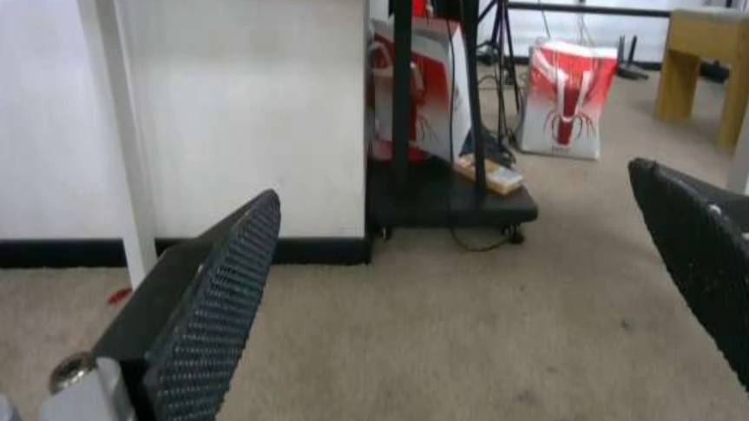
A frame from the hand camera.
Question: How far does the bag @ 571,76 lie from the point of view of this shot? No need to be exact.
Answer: I'd say 1.5 m.

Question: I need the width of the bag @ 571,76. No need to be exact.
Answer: roughly 0.3 m

